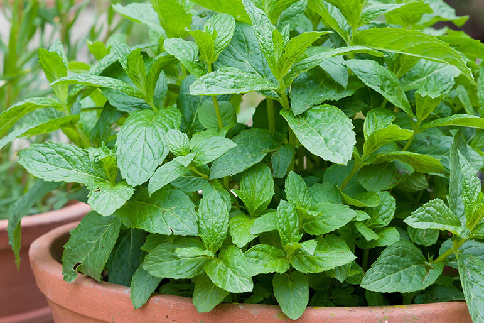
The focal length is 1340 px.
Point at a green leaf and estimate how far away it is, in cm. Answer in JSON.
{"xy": [412, 46], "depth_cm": 82.6}
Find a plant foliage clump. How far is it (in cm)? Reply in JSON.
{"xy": [306, 148], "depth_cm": 82.9}
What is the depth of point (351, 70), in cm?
87.9
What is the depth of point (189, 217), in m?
0.845
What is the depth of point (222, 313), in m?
0.836
